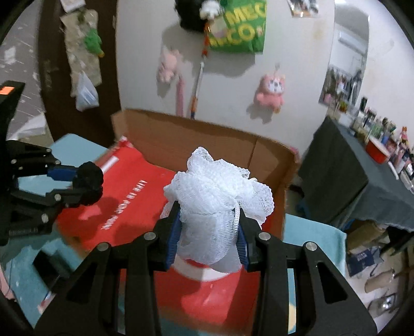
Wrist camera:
Which of these is closer to the viewer: pixel (340, 177) or the brown back wall at (207, 139)? Use a full sentence. Answer: Depth-wise, of pixel (340, 177) and the brown back wall at (207, 139), the nearer is the brown back wall at (207, 139).
Looking at this photo, would you say pixel (126, 56) is nearer to the camera than pixel (112, 214)? Return a boolean. Answer: false
Tell me how far into the scene pixel (155, 147) sits, measured from the camera. Use a full sentence. Answer: The estimated depth of pixel (155, 147) from the camera is 0.333 metres.
Pixel (310, 78) is how far from the camera? Use a full sentence. Answer: The camera is separated from pixel (310, 78) by 0.737 metres.
Is pixel (243, 183) farther from the camera than pixel (187, 51), or is it the other way around? Use a full sentence. Answer: Between pixel (243, 183) and pixel (187, 51), the greater distance from the camera belongs to pixel (187, 51).
Distance, pixel (340, 177) to the brown back wall at (207, 139)? Use a full sentence. Answer: The Euclidean distance from pixel (340, 177) to the brown back wall at (207, 139) measures 0.678 metres.
Distance of pixel (310, 78) relative to pixel (187, 51)? Use a full sentence. Answer: The direct distance between pixel (187, 51) and pixel (310, 78) works out to 0.848 metres.
